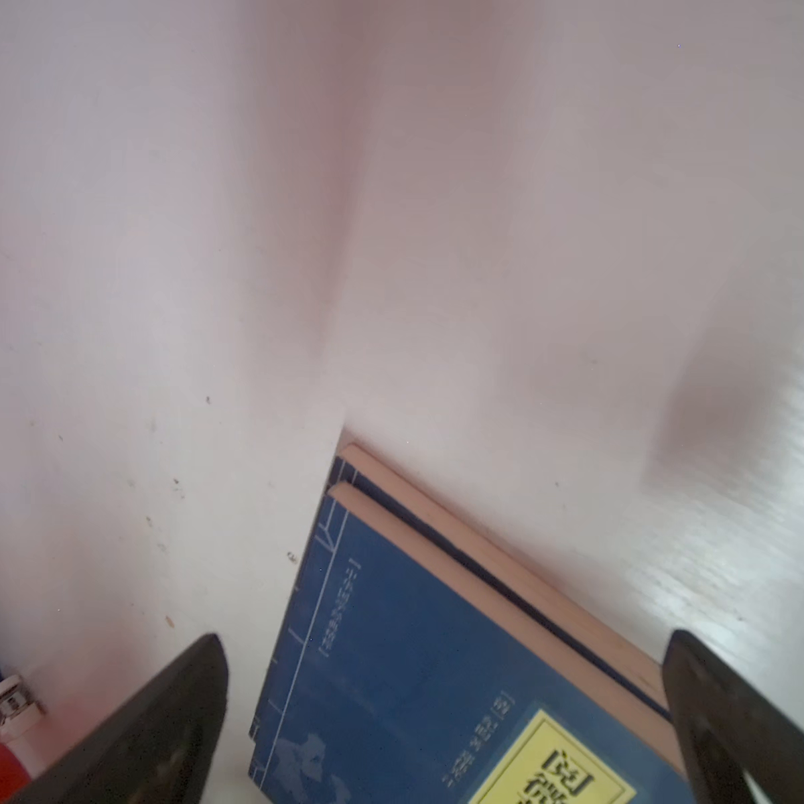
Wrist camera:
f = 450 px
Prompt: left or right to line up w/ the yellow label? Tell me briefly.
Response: Right, judging by the image.

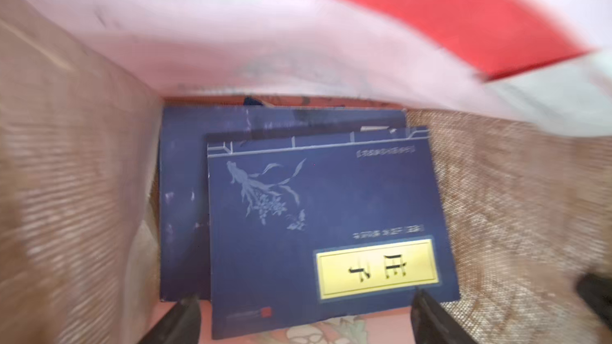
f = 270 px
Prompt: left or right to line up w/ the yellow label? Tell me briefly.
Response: Right, judging by the image.

